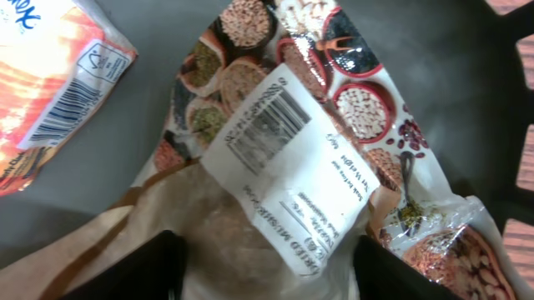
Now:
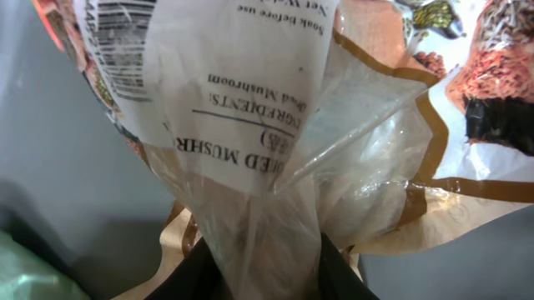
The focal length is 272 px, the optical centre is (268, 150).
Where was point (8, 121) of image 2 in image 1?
out of view
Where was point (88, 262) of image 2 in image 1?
out of view
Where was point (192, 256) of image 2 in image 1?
on the gripper
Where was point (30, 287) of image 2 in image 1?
out of view
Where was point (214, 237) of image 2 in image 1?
moved
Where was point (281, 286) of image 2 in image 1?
out of view
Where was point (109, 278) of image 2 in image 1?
out of view
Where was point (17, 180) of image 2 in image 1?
out of view
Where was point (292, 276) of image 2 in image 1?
out of view
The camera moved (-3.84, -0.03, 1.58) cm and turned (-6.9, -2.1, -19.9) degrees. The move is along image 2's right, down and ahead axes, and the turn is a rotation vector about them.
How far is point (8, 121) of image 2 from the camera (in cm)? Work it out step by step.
Match in image 1: out of view, so can't triangulate
Estimated depth ≈ 10.6 cm
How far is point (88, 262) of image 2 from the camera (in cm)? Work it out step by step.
Match in image 1: out of view, so can't triangulate
Estimated depth ≈ 11.6 cm
